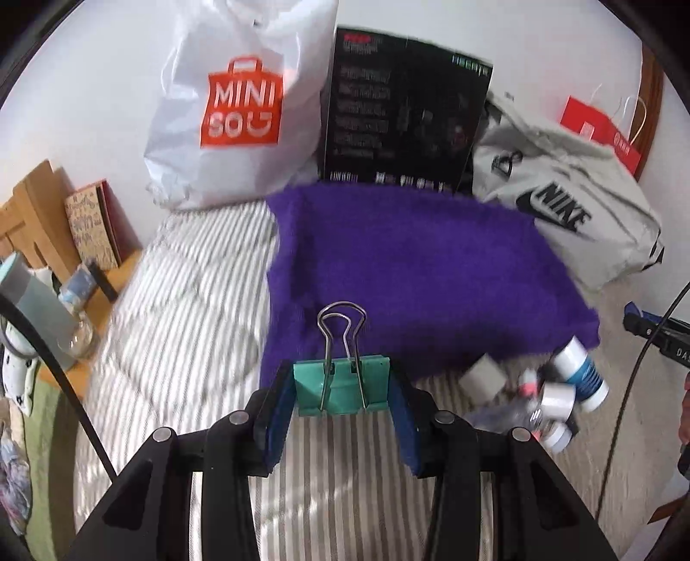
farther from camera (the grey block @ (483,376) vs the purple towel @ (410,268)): The purple towel.
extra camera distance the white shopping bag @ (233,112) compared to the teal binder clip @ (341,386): 9.6cm.
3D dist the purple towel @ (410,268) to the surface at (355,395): 17.8cm.
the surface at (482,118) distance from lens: 29.0cm.
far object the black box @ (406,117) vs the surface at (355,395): The black box @ (406,117).
